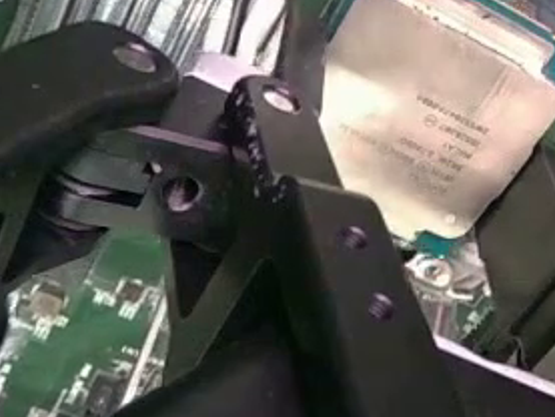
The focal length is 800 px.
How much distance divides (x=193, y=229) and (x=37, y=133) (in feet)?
0.104

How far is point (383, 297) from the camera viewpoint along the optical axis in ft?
0.268

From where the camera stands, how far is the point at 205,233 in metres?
0.115

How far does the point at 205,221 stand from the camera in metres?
0.114

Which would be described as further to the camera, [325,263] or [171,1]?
[171,1]

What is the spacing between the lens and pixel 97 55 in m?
0.107

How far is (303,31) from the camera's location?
0.463ft

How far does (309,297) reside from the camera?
0.080m

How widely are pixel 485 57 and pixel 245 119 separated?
0.173 feet

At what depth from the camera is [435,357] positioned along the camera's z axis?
7.7cm

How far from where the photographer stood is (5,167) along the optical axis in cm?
8.3

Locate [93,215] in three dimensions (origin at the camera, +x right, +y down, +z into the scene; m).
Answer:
(-0.024, 0.001, 0.106)

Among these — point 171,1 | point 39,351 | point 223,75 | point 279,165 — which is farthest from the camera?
point 39,351

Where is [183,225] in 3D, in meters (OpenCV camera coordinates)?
(-0.013, 0.002, 0.115)

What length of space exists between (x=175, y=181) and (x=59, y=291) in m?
0.096

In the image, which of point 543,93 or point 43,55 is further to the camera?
point 543,93

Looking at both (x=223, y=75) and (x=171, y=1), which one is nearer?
(x=223, y=75)

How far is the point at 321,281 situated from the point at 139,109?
0.039 metres

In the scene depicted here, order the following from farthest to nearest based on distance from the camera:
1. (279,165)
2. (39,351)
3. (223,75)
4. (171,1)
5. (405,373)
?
(39,351), (171,1), (223,75), (279,165), (405,373)

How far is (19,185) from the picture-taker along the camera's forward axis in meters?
0.092

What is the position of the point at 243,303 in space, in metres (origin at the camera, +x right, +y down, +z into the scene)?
(-0.004, 0.011, 0.096)

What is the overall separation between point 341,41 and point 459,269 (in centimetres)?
6.5

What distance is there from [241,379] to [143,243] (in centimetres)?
11.7
